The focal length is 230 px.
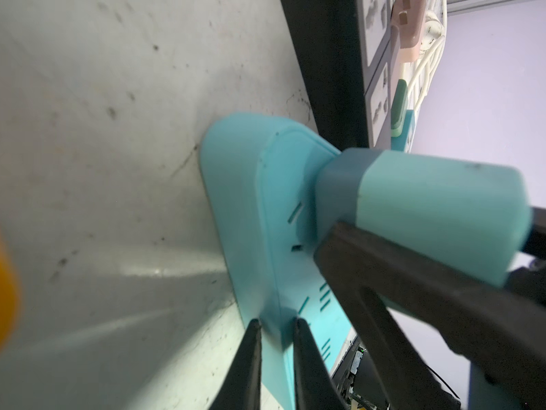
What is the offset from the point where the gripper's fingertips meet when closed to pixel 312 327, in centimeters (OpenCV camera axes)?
(1.6, 0.2, 1.1)

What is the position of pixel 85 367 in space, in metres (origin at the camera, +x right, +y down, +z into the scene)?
(-0.051, 0.041, 0.064)

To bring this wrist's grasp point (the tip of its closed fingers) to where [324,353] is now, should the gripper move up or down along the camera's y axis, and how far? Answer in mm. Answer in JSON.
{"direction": "down", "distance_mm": 24}

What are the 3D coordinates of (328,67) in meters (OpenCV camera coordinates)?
(0.027, -0.062, 0.109)

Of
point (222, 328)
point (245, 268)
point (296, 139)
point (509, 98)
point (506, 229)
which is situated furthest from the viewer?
point (509, 98)

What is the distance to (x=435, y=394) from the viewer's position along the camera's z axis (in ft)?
0.208

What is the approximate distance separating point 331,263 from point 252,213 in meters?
0.027

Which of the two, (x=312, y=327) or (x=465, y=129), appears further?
(x=465, y=129)

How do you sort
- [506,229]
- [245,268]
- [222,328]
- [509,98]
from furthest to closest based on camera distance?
1. [509,98]
2. [222,328]
3. [245,268]
4. [506,229]

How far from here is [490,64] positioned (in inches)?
21.34

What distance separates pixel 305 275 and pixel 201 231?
4.2cm

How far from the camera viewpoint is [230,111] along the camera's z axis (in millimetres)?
86

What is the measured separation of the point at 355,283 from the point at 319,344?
7.0 cm

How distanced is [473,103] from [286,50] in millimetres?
696

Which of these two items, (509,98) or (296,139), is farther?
(509,98)

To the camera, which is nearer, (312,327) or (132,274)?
(132,274)

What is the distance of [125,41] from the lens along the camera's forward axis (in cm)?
5.6

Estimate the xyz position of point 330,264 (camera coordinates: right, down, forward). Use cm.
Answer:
(1.7, 1.6, 6.7)

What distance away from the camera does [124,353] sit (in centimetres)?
7.2

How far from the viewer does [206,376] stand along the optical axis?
0.104 m

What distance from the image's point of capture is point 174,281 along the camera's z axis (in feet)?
0.268

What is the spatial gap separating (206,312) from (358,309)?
0.062 metres

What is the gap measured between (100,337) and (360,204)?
0.079 meters

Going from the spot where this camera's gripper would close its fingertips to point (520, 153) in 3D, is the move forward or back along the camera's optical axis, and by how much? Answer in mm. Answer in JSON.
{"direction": "forward", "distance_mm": 421}

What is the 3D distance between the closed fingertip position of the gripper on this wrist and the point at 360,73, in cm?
11.3

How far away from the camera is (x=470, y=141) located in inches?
22.22

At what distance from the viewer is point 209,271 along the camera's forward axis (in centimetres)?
9.4
